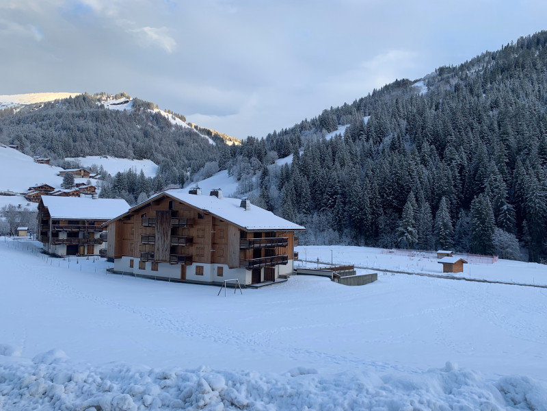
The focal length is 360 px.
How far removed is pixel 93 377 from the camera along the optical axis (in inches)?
356

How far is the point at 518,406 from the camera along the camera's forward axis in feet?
24.5

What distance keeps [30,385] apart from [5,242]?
6578 centimetres

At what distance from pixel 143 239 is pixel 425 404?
3340 cm

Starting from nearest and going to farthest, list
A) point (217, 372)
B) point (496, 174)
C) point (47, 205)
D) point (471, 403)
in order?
point (471, 403)
point (217, 372)
point (47, 205)
point (496, 174)

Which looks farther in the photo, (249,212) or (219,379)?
(249,212)

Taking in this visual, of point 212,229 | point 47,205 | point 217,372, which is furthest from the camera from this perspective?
point 47,205

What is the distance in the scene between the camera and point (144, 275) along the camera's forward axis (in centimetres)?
3741

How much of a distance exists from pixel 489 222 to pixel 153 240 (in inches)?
2291

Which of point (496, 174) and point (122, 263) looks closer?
point (122, 263)

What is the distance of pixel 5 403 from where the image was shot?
831cm

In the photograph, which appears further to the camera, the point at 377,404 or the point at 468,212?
the point at 468,212

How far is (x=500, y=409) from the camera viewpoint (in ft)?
23.9

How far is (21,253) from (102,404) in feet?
171

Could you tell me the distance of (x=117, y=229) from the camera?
130ft

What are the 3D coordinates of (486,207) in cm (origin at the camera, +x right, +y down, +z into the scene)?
(3830, 43, 6544)

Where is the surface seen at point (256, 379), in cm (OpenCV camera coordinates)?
(-40, 415, 871)

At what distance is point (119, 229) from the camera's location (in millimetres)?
39844

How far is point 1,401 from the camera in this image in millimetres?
8352

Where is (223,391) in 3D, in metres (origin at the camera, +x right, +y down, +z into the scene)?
(-1.14, 4.22, 8.27)

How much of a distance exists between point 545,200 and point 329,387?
7431 centimetres

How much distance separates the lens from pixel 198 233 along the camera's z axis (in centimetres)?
3459

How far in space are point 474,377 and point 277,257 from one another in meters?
27.8
